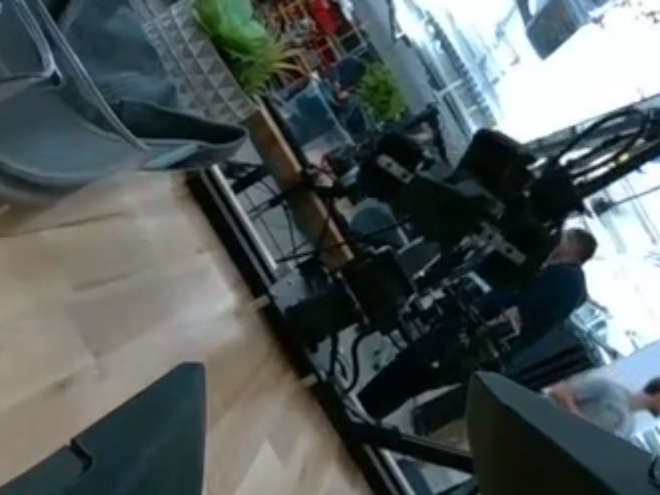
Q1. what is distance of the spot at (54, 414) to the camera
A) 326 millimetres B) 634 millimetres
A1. A)

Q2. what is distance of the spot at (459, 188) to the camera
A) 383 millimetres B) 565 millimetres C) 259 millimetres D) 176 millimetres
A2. B)

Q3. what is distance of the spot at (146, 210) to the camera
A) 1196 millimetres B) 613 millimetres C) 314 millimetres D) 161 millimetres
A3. B)

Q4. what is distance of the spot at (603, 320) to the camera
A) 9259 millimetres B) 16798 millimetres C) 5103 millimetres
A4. C)

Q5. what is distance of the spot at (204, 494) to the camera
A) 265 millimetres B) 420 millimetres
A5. B)

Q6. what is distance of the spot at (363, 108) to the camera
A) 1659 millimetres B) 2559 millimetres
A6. B)

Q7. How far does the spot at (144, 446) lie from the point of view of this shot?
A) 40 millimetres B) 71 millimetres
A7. B)

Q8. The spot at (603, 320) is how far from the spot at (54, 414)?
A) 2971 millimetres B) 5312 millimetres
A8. B)

